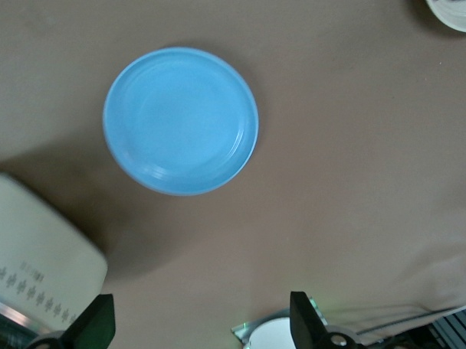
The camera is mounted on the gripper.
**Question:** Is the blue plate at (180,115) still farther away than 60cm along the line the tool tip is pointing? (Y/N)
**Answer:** N

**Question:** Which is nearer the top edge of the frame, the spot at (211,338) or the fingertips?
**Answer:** the fingertips

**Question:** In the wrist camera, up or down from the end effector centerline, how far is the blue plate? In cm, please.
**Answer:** 13.7cm up

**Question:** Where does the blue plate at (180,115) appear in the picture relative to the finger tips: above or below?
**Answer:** above

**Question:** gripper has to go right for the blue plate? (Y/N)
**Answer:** N

